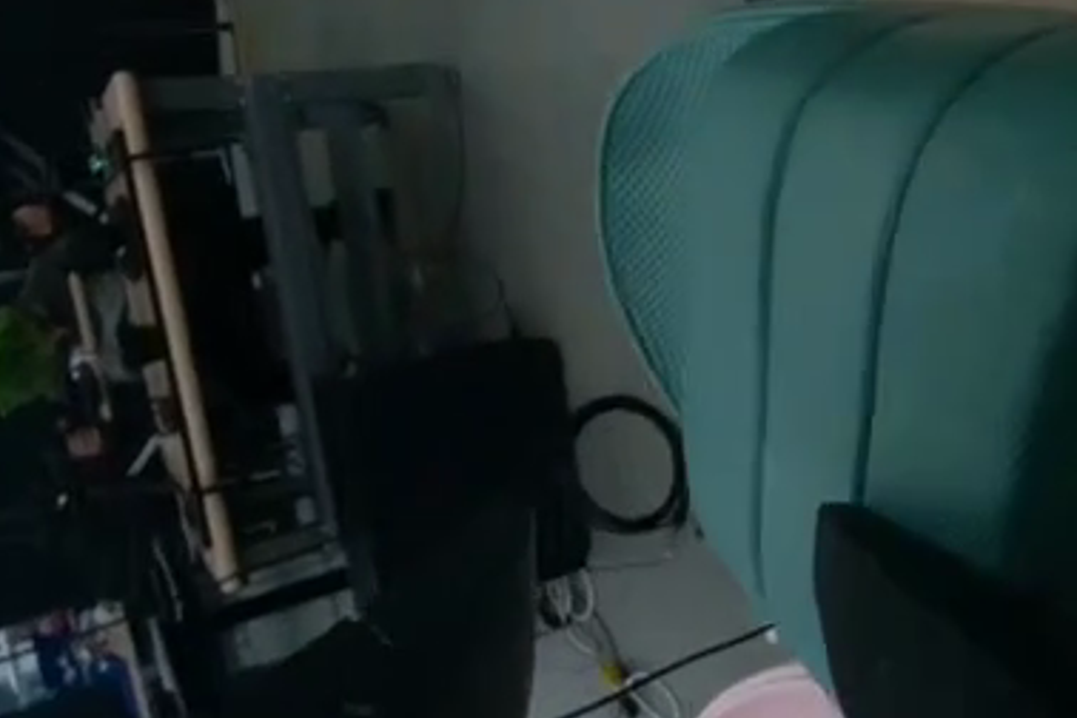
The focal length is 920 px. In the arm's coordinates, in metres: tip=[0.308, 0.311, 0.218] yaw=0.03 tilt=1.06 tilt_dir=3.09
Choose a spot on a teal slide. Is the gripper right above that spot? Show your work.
Teal slide: pixel (1064, 269)
Going straight down, the gripper lands at: (814, 517)
Error right in the image ≈ 0.026 m
Error up in the image ≈ 0.035 m
Image right, in the arm's axes = (cos(yaw), sin(yaw)) = (cos(0.03), sin(0.03)) = (1.000, 0.030)
Image up, in the arm's axes = (-sin(yaw), cos(yaw)) = (-0.030, 1.000)
Move = error right × image right + error up × image up = 0.026 × (1.000, 0.030) + 0.035 × (-0.030, 1.000) = (0.025, 0.036) m
Target = tip + move = (0.308, 0.311) + (0.025, 0.036) = (0.333, 0.347) m
Length of the move = √(0.025² + 0.036²) = 0.044 m
Lined up (within 0.02 m)? 0.044 ≥ 0.02, so no
